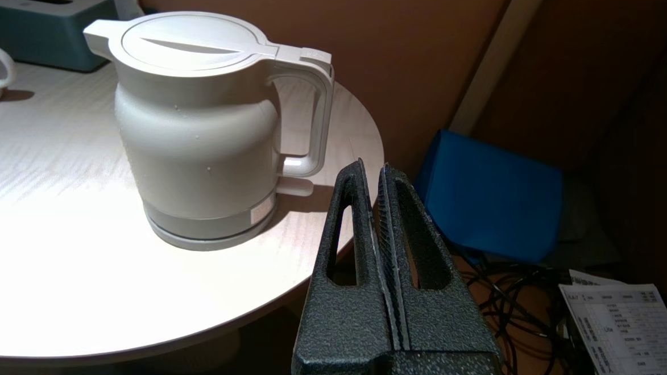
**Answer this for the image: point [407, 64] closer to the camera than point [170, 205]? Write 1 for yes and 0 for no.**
0

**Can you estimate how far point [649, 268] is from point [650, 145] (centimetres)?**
22.2 centimeters

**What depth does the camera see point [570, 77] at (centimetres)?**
68.6 centimeters

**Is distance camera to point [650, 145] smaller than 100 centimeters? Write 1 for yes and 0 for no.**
1

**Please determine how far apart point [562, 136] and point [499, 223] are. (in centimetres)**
25.0 centimeters

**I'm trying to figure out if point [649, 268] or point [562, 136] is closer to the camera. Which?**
Point [649, 268]

